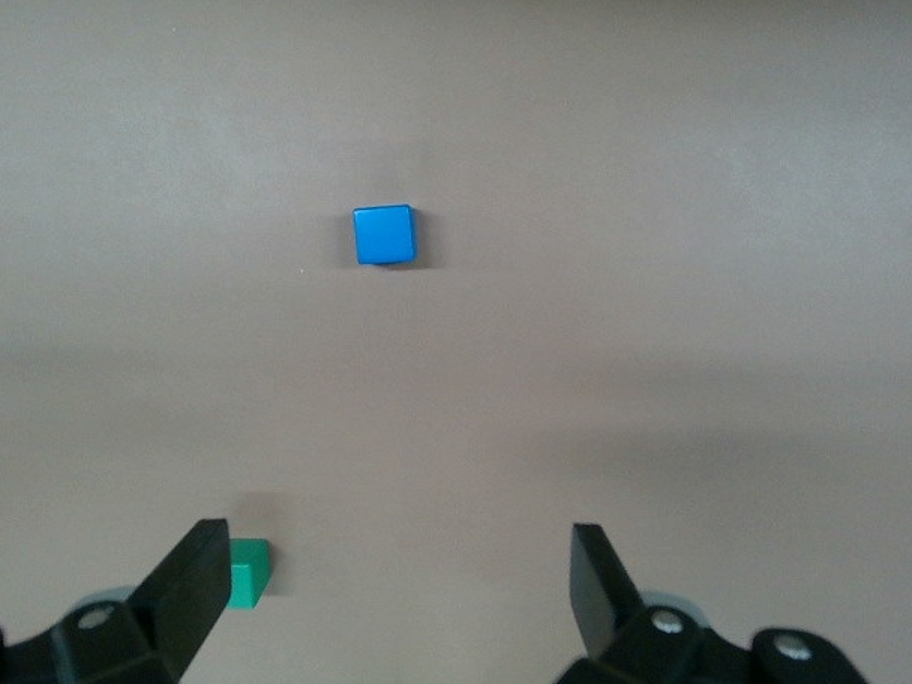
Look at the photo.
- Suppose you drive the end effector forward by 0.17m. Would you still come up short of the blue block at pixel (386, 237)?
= yes
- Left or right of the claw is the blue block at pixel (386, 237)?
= left
